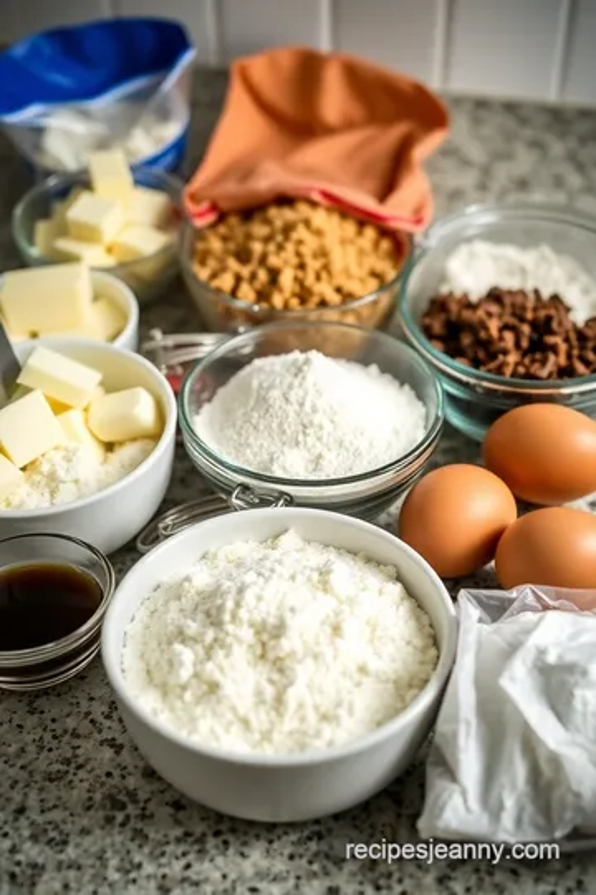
Question: Compare the depth of the coral cloth napkin and pixel 396,372; which is closer to the camera?
Answer: pixel 396,372

Question: How far away from the viewer does the small glass bowl near 335,347 sit?
Answer: 82.4 cm

Question: Can you tell me which is farther away, the large white bowl near 280,771 or the glass bowl of flour near 312,416?
Answer: the glass bowl of flour

Question: How far is it from pixel 467,68 over to the large white bowl near 280,771?
Answer: 50.2 cm

